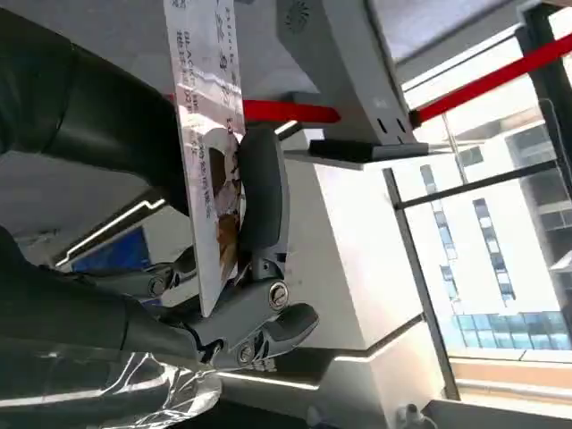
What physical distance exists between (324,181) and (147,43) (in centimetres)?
171.1

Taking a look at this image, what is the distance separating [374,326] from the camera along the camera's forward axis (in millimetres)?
3093

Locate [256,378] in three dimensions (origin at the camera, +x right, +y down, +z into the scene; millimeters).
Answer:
(-311, 1666, 3891)

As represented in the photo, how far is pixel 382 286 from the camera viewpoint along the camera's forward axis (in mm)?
3306

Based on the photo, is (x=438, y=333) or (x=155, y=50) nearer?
(x=155, y=50)

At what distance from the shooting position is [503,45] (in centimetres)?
312.9

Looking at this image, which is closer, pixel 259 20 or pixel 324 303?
pixel 259 20

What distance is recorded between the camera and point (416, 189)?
375.1cm

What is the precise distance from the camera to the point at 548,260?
3.214 metres

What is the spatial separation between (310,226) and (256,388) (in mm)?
1881

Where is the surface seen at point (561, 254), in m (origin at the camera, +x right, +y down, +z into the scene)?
(2.097, 0.306, 3.148)

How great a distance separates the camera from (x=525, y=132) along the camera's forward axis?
312.5 cm

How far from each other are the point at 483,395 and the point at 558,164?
2.161 meters

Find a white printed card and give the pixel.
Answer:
[208, 153]

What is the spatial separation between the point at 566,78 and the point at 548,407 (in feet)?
8.667

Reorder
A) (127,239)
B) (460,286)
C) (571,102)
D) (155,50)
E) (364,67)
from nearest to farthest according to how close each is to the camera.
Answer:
(364,67) < (155,50) < (571,102) < (460,286) < (127,239)

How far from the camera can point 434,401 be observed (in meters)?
3.329

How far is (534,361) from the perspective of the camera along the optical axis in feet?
11.272
